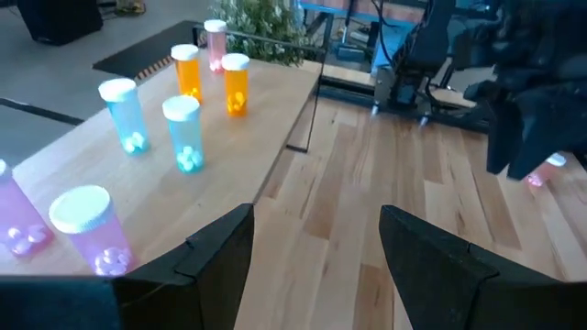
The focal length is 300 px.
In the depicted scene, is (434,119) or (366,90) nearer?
(434,119)

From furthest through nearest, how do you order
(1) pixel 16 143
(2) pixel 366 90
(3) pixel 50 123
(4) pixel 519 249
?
(3) pixel 50 123, (1) pixel 16 143, (2) pixel 366 90, (4) pixel 519 249

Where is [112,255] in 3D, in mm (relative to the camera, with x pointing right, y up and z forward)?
(-108, -52, 174)

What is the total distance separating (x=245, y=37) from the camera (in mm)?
501

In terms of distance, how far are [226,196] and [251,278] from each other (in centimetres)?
15.0

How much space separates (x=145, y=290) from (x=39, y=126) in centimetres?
237.3

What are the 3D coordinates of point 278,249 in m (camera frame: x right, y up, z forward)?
(-0.022, -0.105, 0.380)

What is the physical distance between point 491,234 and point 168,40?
10.645 ft

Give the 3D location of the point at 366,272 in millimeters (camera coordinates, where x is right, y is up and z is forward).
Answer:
(88, -131, 369)

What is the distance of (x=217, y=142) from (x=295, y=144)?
0.265 meters

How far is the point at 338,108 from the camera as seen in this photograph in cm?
66.1

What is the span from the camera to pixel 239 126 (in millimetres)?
317

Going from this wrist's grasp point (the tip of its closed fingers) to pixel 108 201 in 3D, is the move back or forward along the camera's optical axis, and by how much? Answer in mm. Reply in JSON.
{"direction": "forward", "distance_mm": 43}

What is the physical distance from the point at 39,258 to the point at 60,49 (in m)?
3.200

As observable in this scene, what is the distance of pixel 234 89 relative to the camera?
31.0cm

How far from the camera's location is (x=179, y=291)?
1.93 inches

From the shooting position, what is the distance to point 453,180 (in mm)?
518

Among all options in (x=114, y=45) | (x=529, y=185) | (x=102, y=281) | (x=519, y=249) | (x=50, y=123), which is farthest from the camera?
(x=114, y=45)

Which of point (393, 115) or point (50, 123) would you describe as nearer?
point (393, 115)

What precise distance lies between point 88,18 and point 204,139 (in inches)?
135.04

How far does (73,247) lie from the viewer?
0.642 ft

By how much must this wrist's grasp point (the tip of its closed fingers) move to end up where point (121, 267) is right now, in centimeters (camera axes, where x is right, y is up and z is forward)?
(-11.7, -4.2, 7.2)

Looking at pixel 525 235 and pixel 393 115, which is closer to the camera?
pixel 525 235

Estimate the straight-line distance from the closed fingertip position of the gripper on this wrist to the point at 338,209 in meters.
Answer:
0.338

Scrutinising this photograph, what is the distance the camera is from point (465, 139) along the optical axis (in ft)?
2.029

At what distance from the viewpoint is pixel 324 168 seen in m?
0.507

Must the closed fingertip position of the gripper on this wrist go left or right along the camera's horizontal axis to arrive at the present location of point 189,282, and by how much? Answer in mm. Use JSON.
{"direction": "left", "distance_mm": 30}
